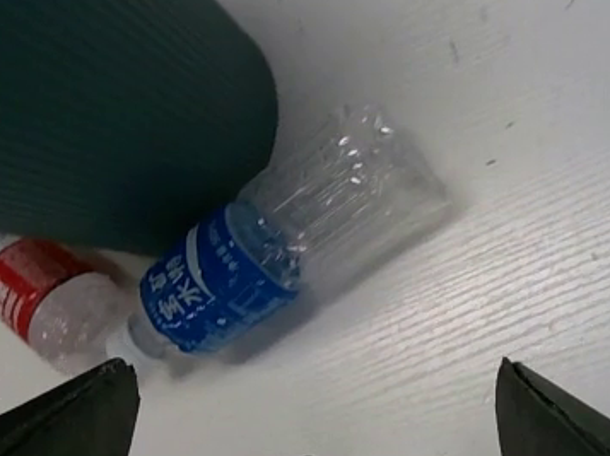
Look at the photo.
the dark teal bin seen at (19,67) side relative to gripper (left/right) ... left
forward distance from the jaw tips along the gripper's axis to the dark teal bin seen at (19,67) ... 0.134 metres
